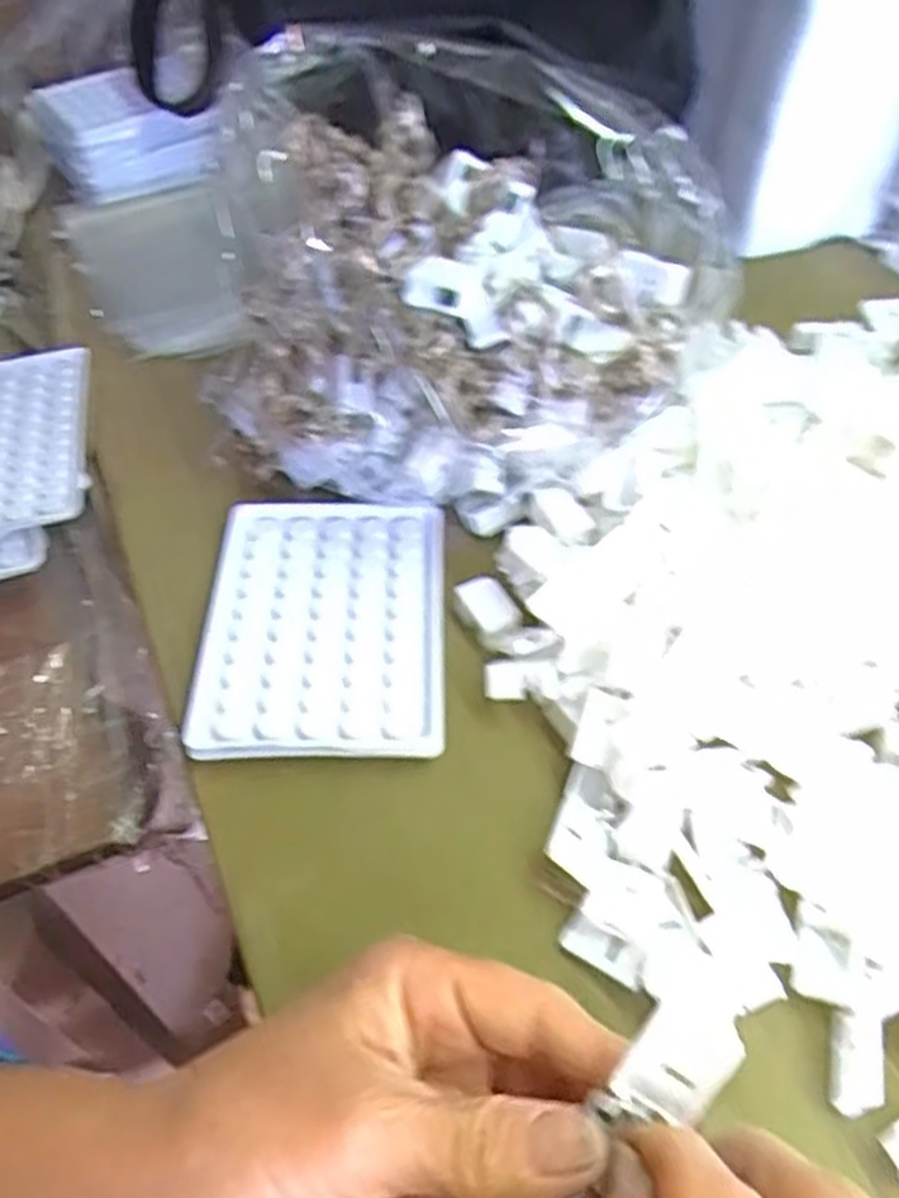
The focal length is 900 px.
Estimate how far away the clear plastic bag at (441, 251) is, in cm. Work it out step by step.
Edge pixels: (240, 282), (740, 282)
True span ≈ 22.0 cm
Span in the image = 740 − 240 = 500 px
Depth = focal length × true span ÷ span in the image = 900 × 22.0 ÷ 500 = 39.6 cm
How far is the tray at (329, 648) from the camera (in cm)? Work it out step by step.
Edge pixels: (201, 631), (445, 631)
True span ≈ 10.1 cm
Span in the image = 445 − 201 = 244 px
Depth = focal length × true span ÷ span in the image = 900 × 10.1 ÷ 244 = 37.3 cm
